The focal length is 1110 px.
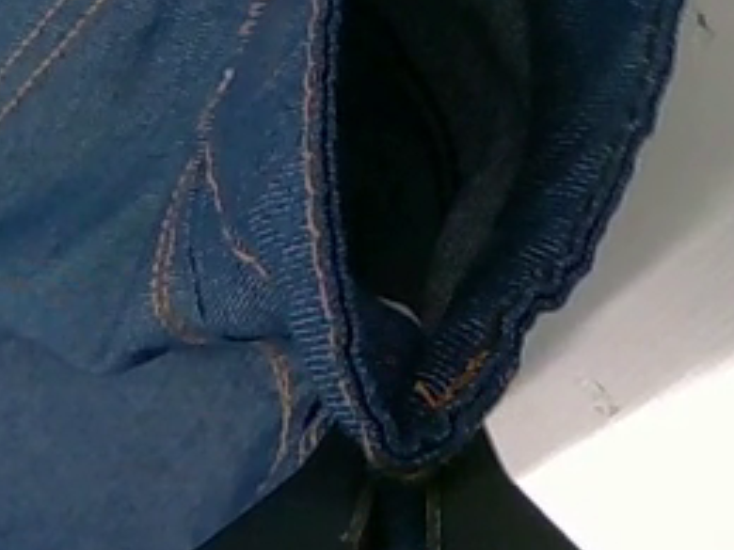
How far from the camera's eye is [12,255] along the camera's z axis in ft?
0.928

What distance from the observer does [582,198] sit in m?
0.148

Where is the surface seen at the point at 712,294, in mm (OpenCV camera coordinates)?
(74, 4, 232)

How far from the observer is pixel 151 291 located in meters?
0.261

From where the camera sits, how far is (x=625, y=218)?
23.3cm

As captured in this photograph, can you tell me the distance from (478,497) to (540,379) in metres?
0.166

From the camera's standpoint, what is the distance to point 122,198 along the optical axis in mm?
260

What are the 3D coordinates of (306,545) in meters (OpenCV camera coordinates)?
(-0.005, 0.022, 0.089)

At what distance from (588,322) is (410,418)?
0.435 feet

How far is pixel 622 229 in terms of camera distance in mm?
234

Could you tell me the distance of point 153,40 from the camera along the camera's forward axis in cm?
23.8

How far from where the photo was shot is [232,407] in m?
0.274

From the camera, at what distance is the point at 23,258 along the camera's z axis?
28.2 centimetres

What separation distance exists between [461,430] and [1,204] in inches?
7.40

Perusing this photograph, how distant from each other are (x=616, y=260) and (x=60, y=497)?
0.169 metres

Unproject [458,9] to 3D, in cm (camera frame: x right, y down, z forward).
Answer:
(1.6, -4.7, 19.5)

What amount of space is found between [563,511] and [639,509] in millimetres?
20
